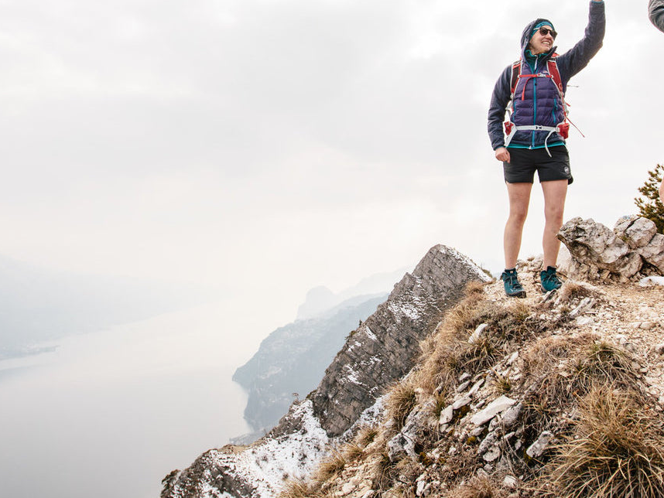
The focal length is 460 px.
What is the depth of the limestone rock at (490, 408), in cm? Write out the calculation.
Opposite edges: (471, 423), (510, 398)
Actual span ≈ 39.2 cm
Span in the image = √((510 − 471)² + (423 − 398)²) = 46 px
Depth = focal length × actual span ÷ span in the image = 460 × 39.2 ÷ 46 = 392.0 cm
